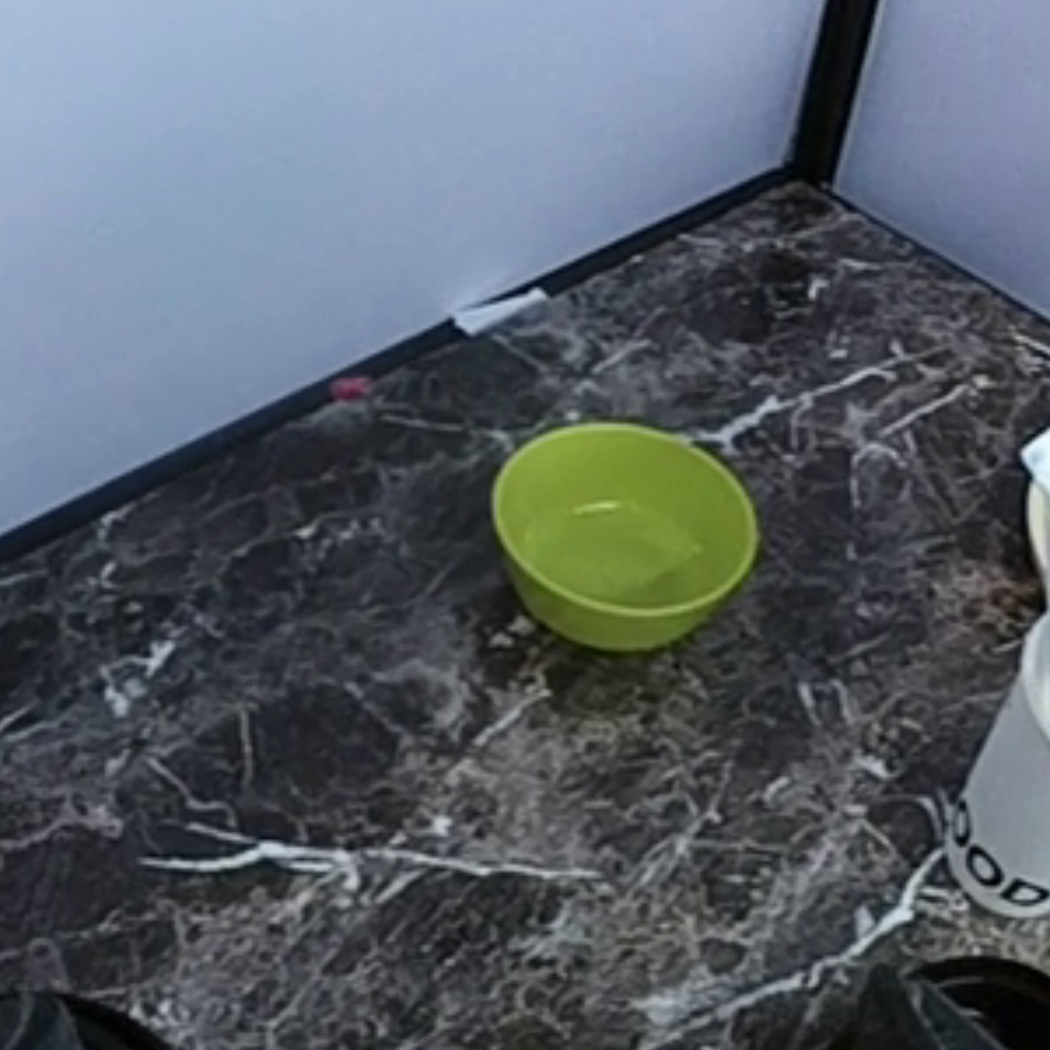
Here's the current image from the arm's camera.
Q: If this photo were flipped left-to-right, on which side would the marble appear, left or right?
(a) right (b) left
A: (a) right
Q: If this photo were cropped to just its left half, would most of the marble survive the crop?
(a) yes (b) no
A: (a) yes
